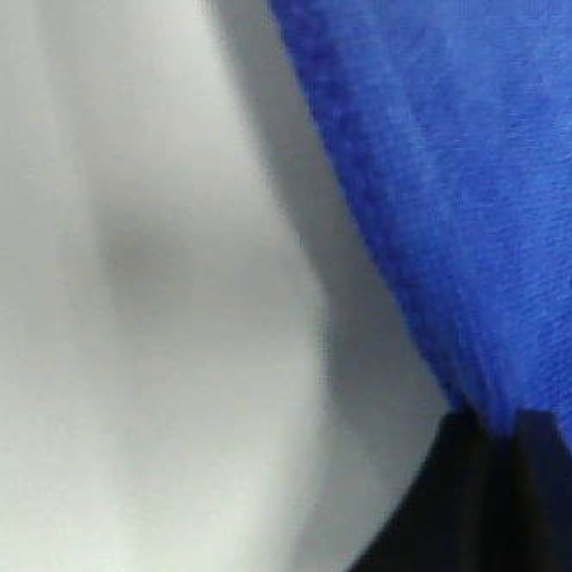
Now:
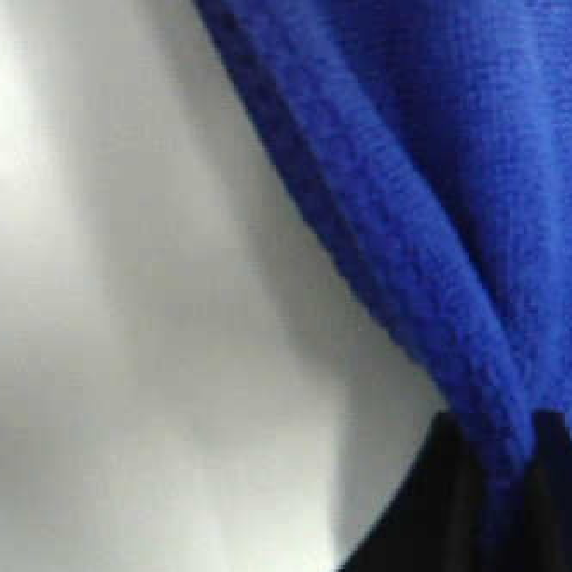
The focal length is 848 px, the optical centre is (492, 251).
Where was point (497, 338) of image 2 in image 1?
moved
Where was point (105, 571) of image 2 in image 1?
out of view
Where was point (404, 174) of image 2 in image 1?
moved
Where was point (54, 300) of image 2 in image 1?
out of view
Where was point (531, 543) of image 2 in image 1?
on the gripper
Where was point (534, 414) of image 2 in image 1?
on the gripper
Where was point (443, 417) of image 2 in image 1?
on the gripper
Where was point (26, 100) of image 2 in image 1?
out of view
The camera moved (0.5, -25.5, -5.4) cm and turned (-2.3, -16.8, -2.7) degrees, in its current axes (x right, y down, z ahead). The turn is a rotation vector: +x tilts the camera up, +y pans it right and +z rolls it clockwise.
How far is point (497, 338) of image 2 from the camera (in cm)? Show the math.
In image 1: it moved, so can't triangulate
Depth ≈ 11.0 cm
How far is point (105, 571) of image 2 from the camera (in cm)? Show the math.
In image 1: out of view, so can't triangulate
Depth ≈ 12.6 cm
